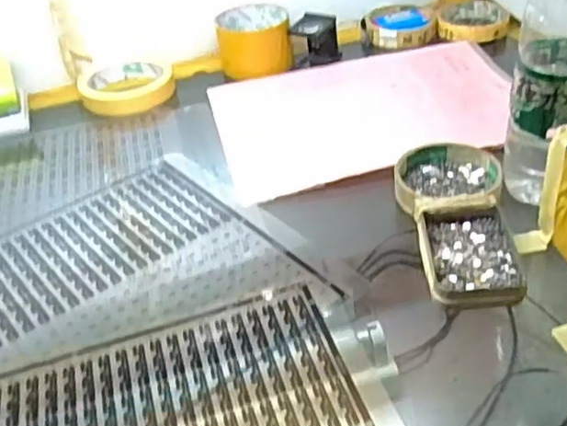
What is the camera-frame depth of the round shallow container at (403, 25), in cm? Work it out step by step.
Edges: (361, 30), (436, 24)
Actual span across the view: about 8.9 cm
Span in pixels = sqrt((436 - 361)^2 + (30 - 24)^2) = 75 px
Focal length: about 650 px
Depth = focal length * actual span / span in pixels = 650 * 8.9 / 75 = 77.1 cm
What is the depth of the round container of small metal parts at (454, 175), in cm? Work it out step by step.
Edges: (394, 187), (501, 167)
Actual span across the view: about 8.7 cm
Span in pixels = sqrt((501 - 394)^2 + (187 - 167)^2) = 109 px
Depth = focal length * actual span / span in pixels = 650 * 8.7 / 109 = 51.9 cm
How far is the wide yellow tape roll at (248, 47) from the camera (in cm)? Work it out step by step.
Edges: (216, 42), (291, 42)
Actual span across the view: about 8.2 cm
Span in pixels = 291 - 216 = 75 px
Depth = focal length * actual span / span in pixels = 650 * 8.2 / 75 = 71.1 cm
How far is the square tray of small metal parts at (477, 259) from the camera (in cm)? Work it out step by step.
Edges: (460, 196), (481, 307)
Actual span across the view: about 7.8 cm
Span in pixels = sqrt((481 - 460)^2 + (307 - 196)^2) = 113 px
Depth = focal length * actual span / span in pixels = 650 * 7.8 / 113 = 44.9 cm
